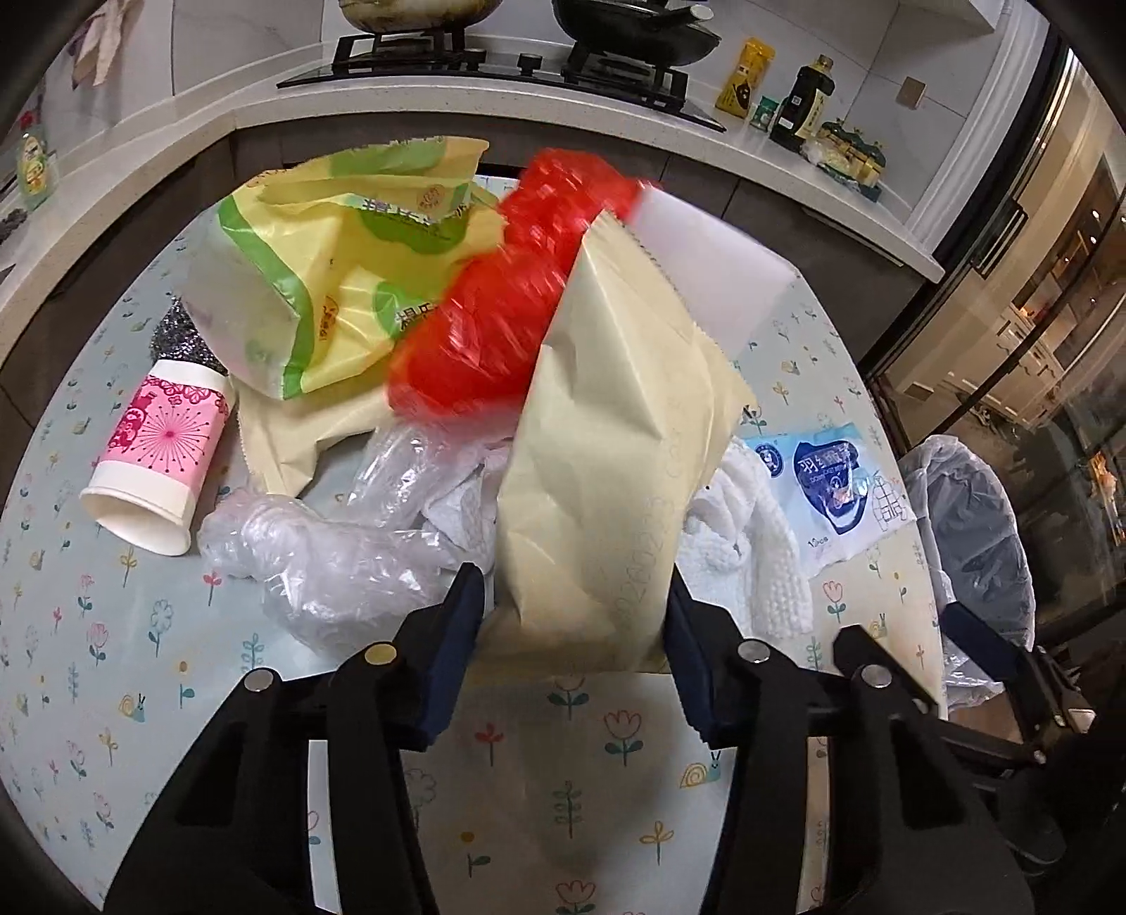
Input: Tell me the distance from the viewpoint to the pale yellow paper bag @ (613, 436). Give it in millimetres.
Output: 105 mm
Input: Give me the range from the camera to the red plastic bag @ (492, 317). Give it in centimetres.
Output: 12.4 cm
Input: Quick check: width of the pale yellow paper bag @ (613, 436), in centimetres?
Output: 4.8 cm
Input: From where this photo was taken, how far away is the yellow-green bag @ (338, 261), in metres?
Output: 0.133 m
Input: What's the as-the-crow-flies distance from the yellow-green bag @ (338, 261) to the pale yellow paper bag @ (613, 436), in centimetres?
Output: 12.0 cm
